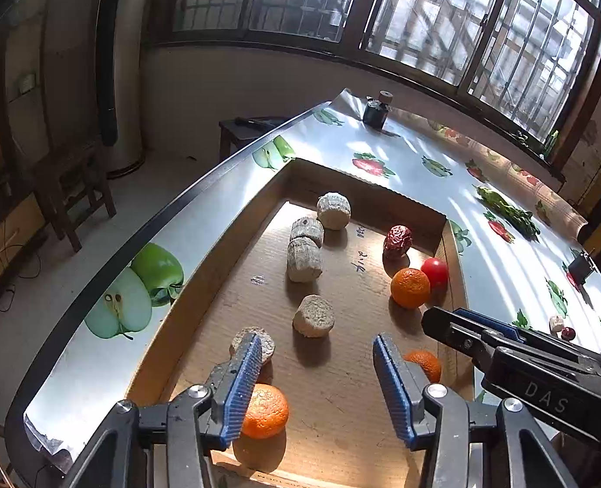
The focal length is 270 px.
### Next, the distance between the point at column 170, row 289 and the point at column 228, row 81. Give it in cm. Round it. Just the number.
150

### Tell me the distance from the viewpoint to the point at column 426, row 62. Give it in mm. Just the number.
1061

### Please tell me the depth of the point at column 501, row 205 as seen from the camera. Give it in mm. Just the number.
444

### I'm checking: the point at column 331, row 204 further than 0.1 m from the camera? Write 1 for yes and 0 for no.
1

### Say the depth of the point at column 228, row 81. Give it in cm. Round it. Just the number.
129

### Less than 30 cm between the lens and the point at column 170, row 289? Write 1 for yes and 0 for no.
1

